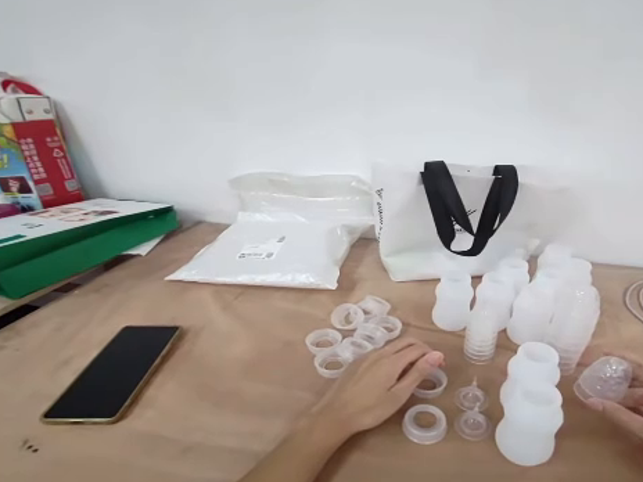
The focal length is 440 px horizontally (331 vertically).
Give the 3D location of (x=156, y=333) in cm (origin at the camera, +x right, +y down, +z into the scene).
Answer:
(-21.1, 15.9, 64.4)

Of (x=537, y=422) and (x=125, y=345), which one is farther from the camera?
(x=125, y=345)

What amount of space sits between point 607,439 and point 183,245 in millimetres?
753

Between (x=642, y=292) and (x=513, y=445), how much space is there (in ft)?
1.423

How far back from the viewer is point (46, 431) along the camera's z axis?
51.8 cm

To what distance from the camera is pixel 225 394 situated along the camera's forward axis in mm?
529

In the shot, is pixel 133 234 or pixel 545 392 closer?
pixel 545 392

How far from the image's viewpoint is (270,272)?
27.95 inches

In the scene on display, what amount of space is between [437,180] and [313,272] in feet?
0.873

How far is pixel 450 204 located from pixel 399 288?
0.216m

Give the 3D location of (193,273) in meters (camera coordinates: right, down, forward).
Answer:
(-0.198, 0.066, 0.761)

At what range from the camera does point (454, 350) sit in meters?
0.541

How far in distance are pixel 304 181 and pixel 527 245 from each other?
427 millimetres

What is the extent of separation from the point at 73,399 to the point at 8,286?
0.299 metres

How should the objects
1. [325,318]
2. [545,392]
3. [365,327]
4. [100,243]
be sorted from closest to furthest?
1. [545,392]
2. [365,327]
3. [325,318]
4. [100,243]

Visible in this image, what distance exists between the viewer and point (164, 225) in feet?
3.171

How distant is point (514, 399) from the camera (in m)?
0.382

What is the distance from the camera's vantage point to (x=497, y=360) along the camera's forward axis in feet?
1.731

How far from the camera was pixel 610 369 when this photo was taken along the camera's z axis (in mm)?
413

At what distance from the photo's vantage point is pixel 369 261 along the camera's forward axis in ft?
2.603

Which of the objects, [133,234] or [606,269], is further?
[133,234]

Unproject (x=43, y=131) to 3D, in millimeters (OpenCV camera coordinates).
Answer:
(-527, -285, 935)

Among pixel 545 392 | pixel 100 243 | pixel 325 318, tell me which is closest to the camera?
pixel 545 392
